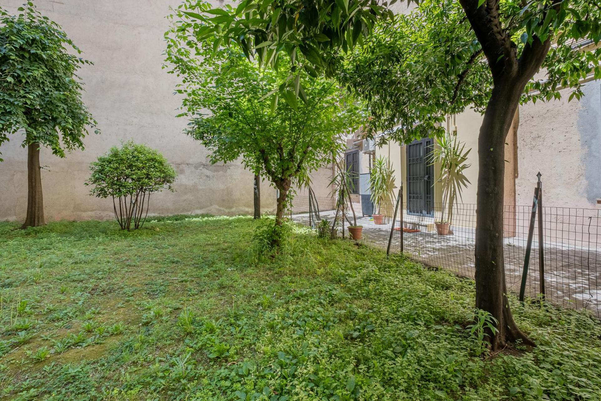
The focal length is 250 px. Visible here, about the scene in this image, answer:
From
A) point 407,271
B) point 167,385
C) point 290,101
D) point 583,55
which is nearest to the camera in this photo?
point 290,101

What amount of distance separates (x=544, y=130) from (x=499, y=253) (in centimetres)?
455

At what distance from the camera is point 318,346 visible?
195 cm

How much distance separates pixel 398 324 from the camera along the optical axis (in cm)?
216

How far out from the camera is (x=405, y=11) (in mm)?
7672

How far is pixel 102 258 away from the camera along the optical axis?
13.8 ft

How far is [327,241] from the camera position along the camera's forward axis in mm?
5395

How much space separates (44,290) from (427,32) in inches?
211

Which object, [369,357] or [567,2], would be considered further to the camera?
[369,357]

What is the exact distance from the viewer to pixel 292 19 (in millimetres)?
908

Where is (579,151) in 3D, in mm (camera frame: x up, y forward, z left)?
(839, 4352, -4787)

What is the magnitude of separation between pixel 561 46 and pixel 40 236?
9.12 metres

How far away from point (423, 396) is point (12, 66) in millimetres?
7932

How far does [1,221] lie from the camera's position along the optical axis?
7660 millimetres

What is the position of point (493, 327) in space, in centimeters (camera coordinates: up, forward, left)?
(-92, 185, -141)

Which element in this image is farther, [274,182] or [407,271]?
[274,182]

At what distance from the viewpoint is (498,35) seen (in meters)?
1.74

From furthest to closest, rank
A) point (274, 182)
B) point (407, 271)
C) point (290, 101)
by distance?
point (274, 182) → point (407, 271) → point (290, 101)

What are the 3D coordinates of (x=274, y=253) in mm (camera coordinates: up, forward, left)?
(-879, 4207, 423)

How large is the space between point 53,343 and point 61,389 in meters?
0.64

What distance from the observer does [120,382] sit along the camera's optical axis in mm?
1641

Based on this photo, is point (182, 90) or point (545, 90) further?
point (182, 90)

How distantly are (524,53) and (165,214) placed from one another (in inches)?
400
